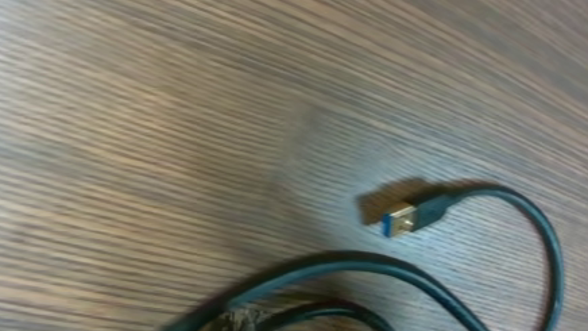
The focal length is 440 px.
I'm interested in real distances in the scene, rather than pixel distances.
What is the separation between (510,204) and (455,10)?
94 mm

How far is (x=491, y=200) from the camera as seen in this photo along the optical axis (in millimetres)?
211

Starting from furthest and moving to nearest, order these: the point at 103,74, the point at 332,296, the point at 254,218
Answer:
the point at 332,296
the point at 254,218
the point at 103,74

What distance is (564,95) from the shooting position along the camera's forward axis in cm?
21.7

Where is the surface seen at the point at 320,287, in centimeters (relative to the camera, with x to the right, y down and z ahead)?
(1.0, 5.0, 17.9)

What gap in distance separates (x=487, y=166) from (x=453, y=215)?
0.03 m

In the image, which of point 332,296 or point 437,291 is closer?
point 332,296

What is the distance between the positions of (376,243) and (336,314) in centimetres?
3.4

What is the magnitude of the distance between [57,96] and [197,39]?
47 millimetres

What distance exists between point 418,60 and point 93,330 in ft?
0.51

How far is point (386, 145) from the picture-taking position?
0.589 feet

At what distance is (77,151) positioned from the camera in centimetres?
13.0

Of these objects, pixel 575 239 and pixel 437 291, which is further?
pixel 575 239

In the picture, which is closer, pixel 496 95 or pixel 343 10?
pixel 343 10

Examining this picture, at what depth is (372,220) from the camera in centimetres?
18.4

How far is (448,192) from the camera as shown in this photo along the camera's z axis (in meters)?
0.20

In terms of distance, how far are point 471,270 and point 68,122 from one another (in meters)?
0.19

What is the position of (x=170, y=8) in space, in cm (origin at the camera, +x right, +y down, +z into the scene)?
(-3.9, -4.9, 13.5)

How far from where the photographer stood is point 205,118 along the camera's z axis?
0.15 m

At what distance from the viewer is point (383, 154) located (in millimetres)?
180

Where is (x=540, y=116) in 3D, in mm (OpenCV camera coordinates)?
(110, -22, 213)

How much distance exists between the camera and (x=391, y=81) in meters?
0.17

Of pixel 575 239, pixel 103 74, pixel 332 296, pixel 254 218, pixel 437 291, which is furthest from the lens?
pixel 575 239
